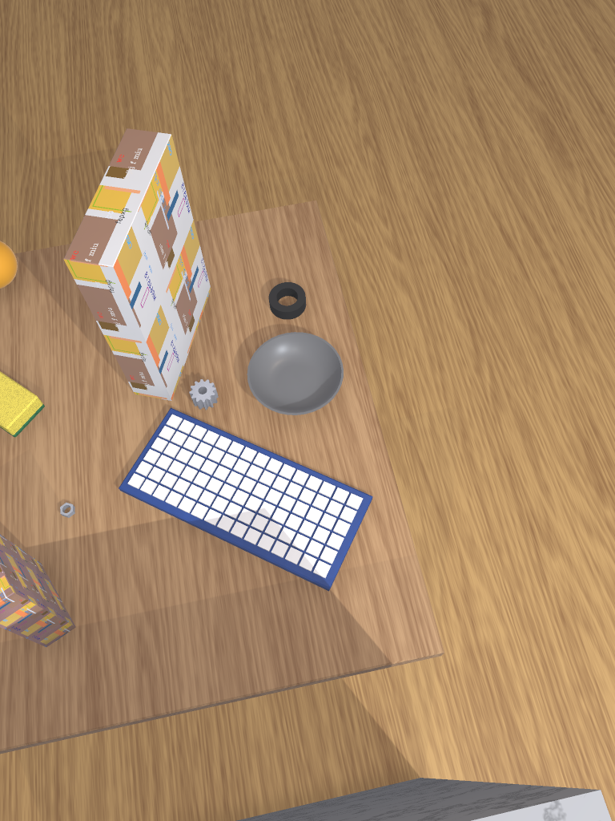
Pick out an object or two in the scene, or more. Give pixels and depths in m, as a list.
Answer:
- gear [203,394]: 0.937 m
- keyboard [248,497]: 0.876 m

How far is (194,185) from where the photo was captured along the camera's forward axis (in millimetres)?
2081

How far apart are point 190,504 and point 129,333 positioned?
22.6 centimetres

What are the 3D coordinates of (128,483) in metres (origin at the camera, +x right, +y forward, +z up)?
(-0.231, 0.887, -0.093)

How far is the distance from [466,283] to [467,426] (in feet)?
1.436

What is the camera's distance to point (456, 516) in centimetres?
157.1

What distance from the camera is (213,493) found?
2.886 feet

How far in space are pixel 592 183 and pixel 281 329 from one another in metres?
1.455

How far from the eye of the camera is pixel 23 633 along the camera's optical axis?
2.442 feet

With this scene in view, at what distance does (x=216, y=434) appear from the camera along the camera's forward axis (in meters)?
0.916

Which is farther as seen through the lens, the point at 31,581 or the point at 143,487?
the point at 143,487

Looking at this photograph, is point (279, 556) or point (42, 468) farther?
point (42, 468)

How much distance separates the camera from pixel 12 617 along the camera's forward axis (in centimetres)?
70.0

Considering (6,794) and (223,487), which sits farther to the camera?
(6,794)

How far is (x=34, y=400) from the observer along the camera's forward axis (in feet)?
3.074

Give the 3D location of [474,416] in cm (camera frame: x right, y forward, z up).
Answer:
(41.0, 168.8, -1.5)

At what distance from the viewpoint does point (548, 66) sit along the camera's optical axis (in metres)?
2.276

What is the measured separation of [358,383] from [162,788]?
3.042 ft
